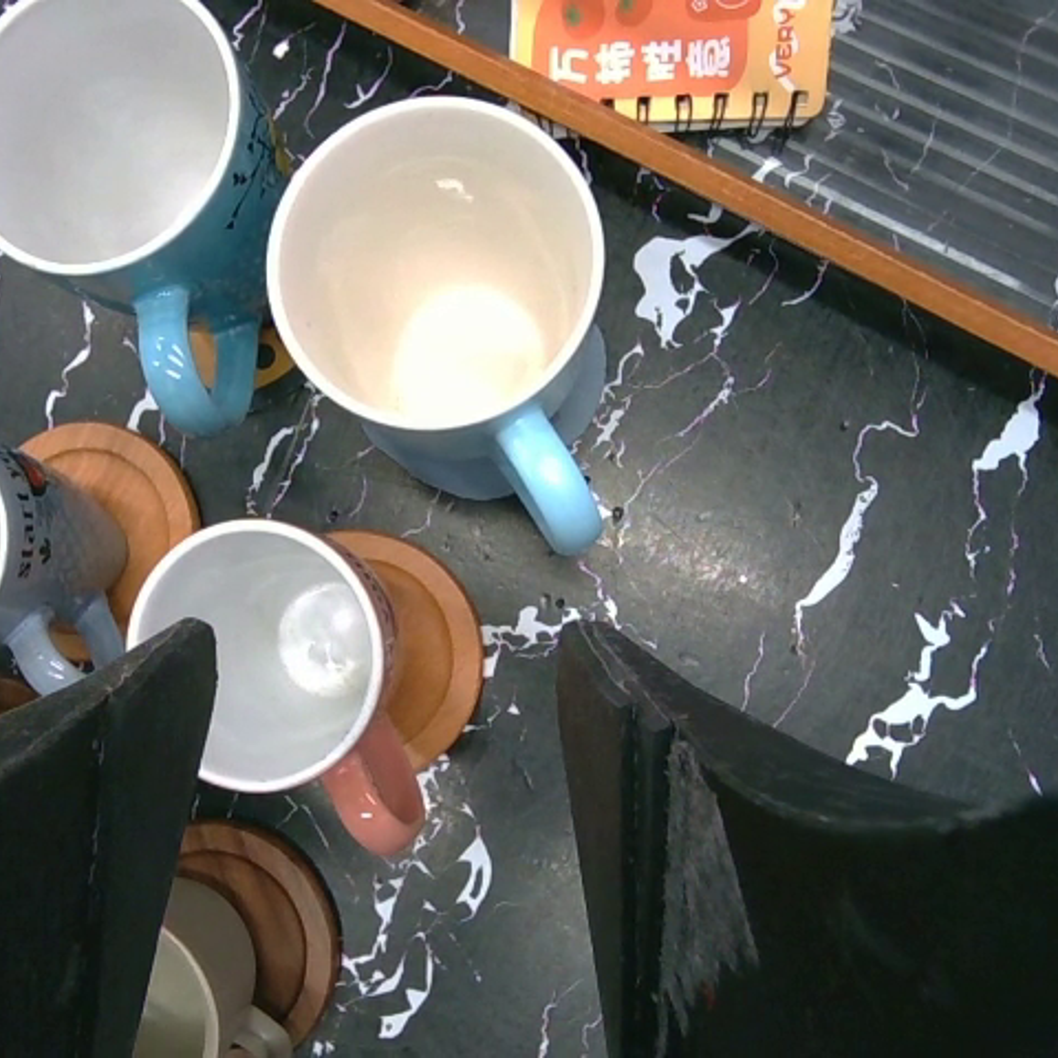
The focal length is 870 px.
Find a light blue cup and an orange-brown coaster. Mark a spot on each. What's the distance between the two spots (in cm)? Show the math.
Light blue cup: at (117, 159), depth ≈ 27.4 cm
Orange-brown coaster: at (437, 688), depth ≈ 30.0 cm
Gap across the image ≈ 20.0 cm
Depth gap = 30.0 - 27.4 = 2.6 cm
Total distance = √(gap across the image² + depth gap²) = √(20.0² + 2.6²) = 20.2 cm
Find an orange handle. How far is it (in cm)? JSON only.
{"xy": [373, 787], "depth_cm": 23.1}
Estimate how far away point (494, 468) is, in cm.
30.3
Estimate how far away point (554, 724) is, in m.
0.300
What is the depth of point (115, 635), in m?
0.289
